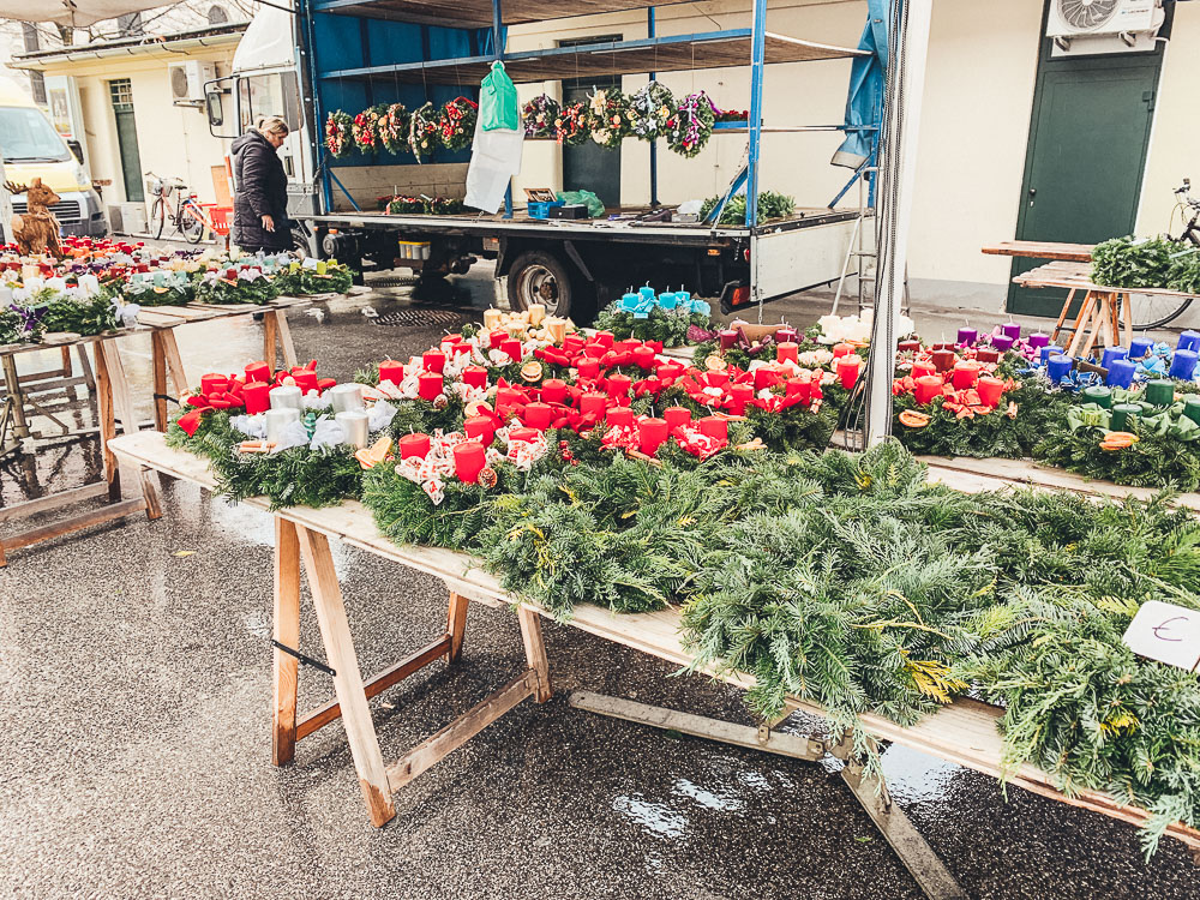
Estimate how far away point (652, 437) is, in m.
2.090
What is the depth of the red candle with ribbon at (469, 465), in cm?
187.4
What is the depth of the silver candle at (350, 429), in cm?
212.9
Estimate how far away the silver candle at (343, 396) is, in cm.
226.0
